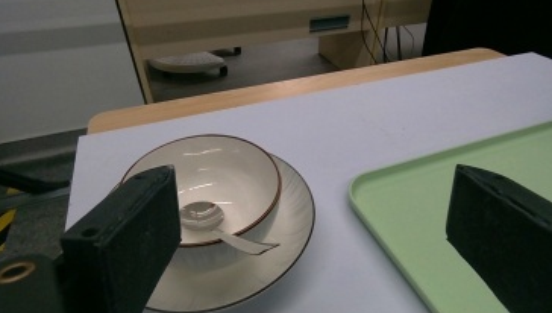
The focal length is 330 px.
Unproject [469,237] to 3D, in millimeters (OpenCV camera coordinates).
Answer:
(53, 22, 89)

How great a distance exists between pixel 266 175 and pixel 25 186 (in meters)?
1.18

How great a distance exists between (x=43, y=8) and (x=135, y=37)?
0.30 meters

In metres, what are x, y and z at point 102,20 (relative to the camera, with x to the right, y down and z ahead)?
(-0.625, -0.489, 1.193)

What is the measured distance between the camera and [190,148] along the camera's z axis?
276 millimetres

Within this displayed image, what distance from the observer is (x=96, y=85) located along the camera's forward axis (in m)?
1.30

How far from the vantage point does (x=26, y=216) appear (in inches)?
44.09

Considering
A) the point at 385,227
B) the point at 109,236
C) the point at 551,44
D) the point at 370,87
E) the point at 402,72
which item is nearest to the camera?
the point at 109,236

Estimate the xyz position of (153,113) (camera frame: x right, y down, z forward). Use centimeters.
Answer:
(-18.1, -6.4, 49.2)

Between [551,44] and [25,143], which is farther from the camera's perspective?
[25,143]

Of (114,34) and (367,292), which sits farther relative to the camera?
(114,34)

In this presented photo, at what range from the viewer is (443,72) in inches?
22.17

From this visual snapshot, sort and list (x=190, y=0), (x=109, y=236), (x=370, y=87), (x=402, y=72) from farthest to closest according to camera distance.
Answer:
(x=190, y=0) > (x=402, y=72) > (x=370, y=87) > (x=109, y=236)

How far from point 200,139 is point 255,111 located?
189 mm

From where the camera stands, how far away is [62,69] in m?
1.22

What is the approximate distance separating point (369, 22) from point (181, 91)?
1.02 m

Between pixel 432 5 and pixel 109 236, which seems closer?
pixel 109 236

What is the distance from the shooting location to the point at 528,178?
1.129 feet

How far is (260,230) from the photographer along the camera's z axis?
21.5 centimetres

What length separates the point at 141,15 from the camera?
1.28m

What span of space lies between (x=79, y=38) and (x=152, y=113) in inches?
37.24

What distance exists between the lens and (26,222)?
1097 millimetres

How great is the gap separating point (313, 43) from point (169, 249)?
2.43 metres
